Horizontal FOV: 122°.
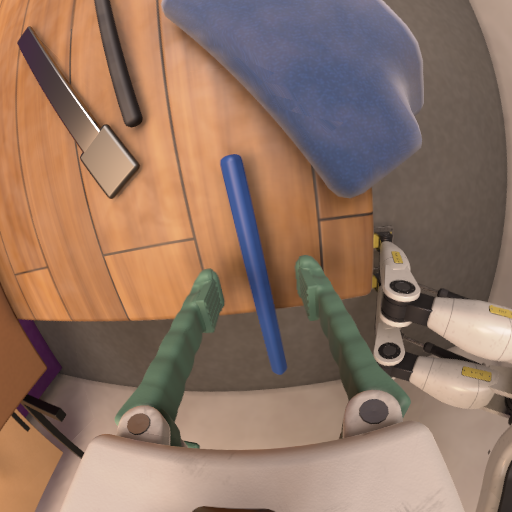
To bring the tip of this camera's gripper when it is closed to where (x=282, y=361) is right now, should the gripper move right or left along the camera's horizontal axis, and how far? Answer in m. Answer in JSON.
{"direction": "right", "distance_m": 0.023}

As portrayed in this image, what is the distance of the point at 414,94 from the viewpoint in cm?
13.3

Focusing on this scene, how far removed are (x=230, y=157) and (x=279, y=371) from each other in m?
0.189

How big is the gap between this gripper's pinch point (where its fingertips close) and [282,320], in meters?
1.005

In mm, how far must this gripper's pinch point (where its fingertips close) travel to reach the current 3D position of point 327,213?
76

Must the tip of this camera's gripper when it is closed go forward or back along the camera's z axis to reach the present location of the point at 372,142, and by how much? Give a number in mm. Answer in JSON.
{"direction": "back", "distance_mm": 49}

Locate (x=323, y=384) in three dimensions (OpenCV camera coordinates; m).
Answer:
(0.413, 0.786, 1.286)

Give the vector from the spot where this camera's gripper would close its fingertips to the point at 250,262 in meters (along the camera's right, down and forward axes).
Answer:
(-0.006, -0.016, -0.003)

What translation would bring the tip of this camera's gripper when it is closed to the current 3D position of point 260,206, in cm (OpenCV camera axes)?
(0.2, -5.8, 0.4)

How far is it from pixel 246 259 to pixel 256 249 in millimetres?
11

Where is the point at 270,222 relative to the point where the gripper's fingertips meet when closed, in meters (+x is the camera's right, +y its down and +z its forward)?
(0.009, -0.046, 0.009)

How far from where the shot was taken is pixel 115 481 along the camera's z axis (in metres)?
0.033

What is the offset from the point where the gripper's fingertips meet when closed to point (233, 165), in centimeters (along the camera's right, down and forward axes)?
(-1.7, -7.9, -2.7)

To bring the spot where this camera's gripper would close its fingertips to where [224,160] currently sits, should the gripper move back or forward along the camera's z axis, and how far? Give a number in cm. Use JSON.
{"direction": "back", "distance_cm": 2.7}

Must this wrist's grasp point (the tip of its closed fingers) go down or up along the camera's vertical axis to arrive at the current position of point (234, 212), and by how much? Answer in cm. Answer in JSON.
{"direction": "up", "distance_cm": 5.0}

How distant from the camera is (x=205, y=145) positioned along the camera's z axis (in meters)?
0.164

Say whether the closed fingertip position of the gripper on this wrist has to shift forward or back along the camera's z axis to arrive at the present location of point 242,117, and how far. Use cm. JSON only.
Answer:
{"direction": "back", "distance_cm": 2.0}

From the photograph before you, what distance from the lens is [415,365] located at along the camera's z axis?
0.501m

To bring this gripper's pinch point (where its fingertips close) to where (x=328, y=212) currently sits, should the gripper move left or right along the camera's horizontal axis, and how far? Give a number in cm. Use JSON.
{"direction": "right", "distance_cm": 5.5}
